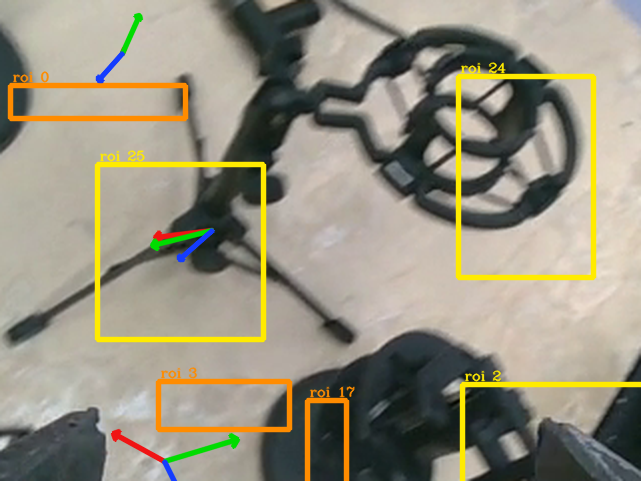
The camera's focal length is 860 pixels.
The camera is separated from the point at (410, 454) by 0.279 metres.
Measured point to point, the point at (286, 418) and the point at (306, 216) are 0.135 metres apart.
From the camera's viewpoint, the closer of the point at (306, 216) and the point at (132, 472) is the point at (132, 472).
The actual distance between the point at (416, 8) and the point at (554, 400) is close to 0.310 metres.
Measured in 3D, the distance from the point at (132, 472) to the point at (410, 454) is 0.239 metres.
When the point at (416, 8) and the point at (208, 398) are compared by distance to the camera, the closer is the point at (208, 398).
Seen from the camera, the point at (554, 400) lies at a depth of 0.581 metres.
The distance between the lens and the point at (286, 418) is 0.506 metres.
